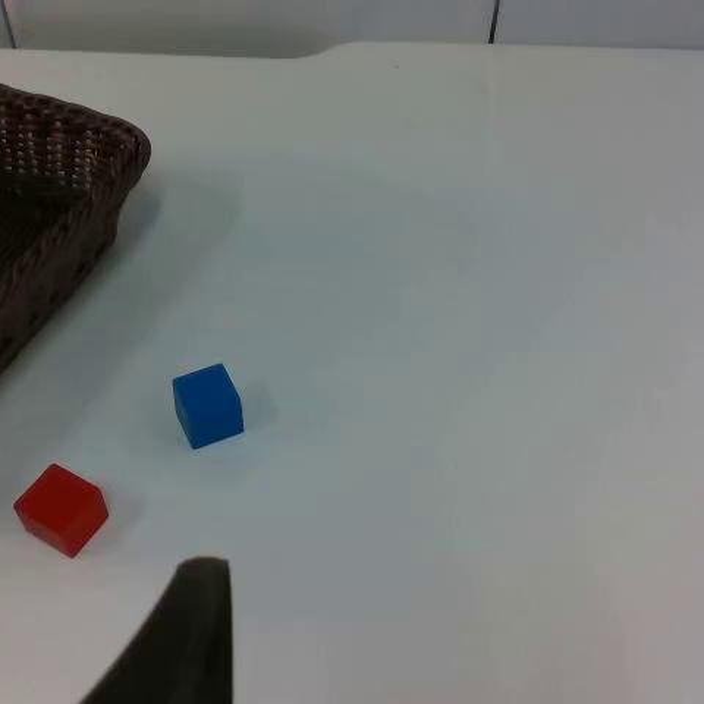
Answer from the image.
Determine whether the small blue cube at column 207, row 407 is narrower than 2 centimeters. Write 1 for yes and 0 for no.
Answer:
0
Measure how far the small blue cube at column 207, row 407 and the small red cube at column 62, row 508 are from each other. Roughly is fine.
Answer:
About 9 centimeters.
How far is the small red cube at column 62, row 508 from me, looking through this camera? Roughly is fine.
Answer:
I'd say 42 centimeters.
